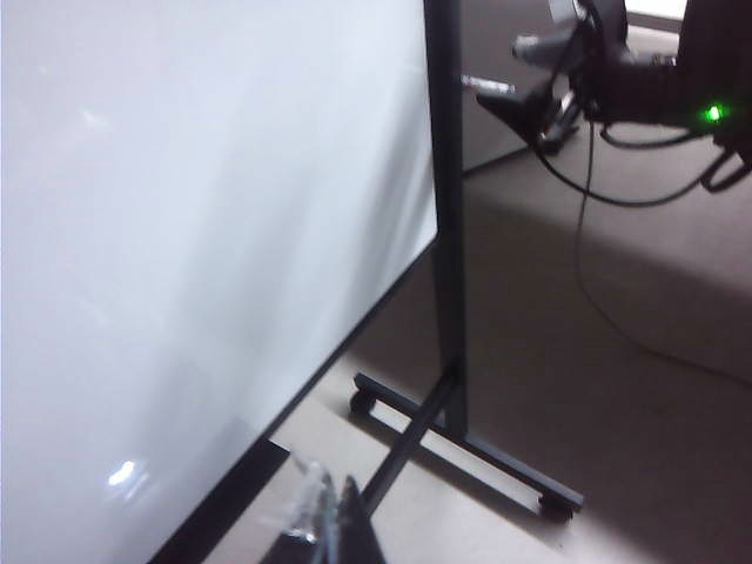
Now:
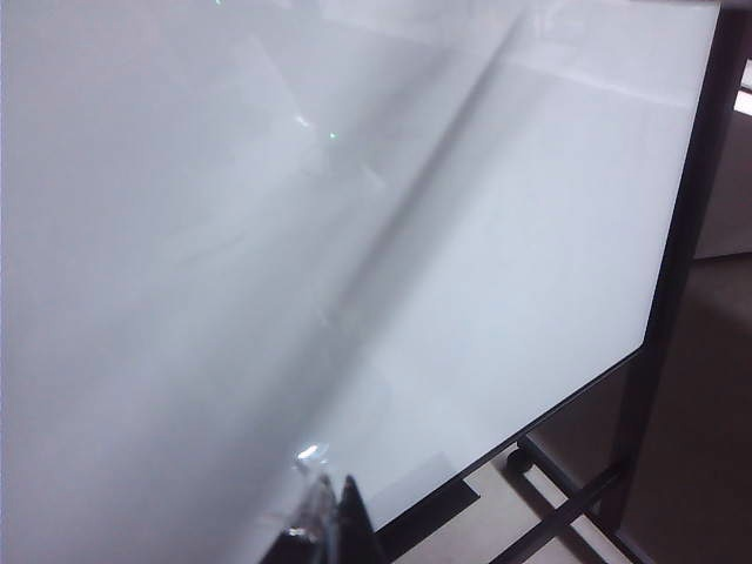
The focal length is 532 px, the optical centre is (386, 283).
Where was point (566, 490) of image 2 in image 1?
[409, 412]
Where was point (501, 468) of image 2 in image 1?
[346, 415]
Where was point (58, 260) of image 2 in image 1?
out of view
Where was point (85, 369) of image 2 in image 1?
out of view
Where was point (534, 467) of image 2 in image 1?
[377, 402]
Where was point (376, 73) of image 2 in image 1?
out of view
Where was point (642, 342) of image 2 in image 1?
[436, 233]
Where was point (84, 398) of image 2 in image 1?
out of view
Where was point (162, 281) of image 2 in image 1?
out of view
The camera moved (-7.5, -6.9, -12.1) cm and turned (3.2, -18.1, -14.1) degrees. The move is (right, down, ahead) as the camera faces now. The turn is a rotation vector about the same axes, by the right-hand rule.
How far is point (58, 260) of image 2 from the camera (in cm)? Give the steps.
Same point in image 1: out of view, so can't triangulate
Depth ≈ 27.8 cm
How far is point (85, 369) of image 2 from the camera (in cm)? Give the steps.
Same point in image 1: out of view, so can't triangulate
Depth ≈ 31.6 cm
